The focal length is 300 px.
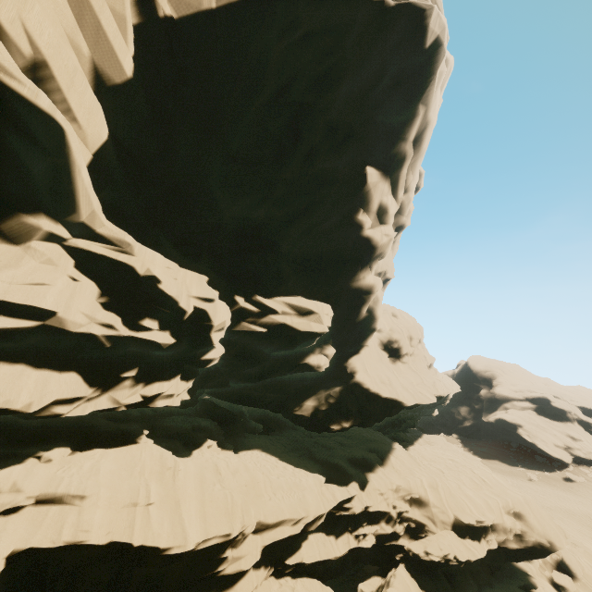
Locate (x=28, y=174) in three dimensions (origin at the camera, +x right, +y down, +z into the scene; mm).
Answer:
(-6934, -3149, 7664)

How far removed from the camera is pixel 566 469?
49.5 m

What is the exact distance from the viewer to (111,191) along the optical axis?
1180 cm

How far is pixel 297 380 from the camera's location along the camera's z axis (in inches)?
993

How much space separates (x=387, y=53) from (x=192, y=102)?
38.2ft

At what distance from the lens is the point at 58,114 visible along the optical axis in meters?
6.70

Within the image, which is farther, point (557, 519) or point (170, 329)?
point (557, 519)

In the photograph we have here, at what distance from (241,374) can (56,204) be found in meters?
15.1

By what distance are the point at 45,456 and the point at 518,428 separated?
73172mm

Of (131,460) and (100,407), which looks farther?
(131,460)

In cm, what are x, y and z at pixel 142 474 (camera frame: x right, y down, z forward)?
(-624, 726, 1207)

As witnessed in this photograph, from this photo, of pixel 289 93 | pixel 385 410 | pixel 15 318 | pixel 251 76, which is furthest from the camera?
pixel 385 410

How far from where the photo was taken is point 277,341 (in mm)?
18516

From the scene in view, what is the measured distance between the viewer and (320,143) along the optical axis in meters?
18.3

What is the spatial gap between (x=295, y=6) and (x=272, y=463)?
87.2ft

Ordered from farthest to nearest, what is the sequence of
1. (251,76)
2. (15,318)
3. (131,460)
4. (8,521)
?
(251,76), (131,460), (8,521), (15,318)

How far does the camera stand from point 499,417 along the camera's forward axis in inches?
2426

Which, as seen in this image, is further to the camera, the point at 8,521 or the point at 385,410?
the point at 385,410

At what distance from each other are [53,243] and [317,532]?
64.7 feet

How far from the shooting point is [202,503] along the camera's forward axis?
12180mm

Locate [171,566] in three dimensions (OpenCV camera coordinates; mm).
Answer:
(-4591, 9983, 10922)

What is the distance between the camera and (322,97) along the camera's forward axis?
56.9 feet

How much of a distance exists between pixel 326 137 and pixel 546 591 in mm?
37734
